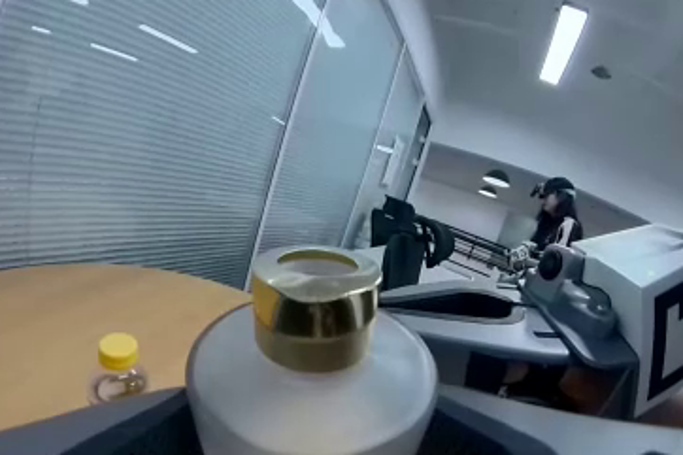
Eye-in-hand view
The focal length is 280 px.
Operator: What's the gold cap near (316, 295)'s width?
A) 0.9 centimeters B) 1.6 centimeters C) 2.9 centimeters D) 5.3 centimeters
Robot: C
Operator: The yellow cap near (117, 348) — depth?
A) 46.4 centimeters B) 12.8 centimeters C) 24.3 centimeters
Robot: C
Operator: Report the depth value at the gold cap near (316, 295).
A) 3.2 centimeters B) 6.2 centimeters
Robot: B
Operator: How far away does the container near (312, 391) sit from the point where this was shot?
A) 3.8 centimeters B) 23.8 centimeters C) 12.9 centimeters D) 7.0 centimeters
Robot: D
